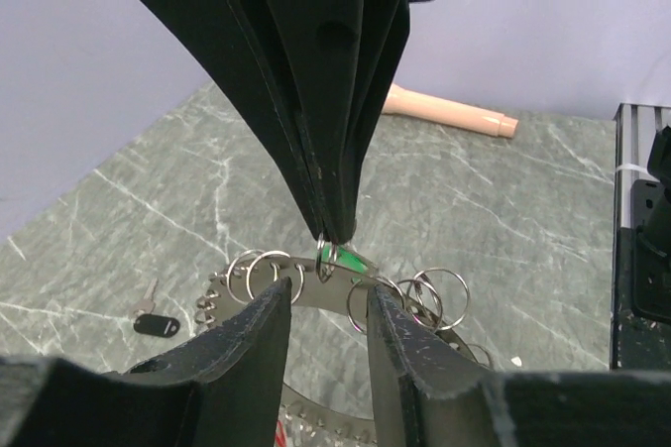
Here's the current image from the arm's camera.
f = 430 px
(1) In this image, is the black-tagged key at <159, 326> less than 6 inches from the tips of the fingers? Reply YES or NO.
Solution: NO.
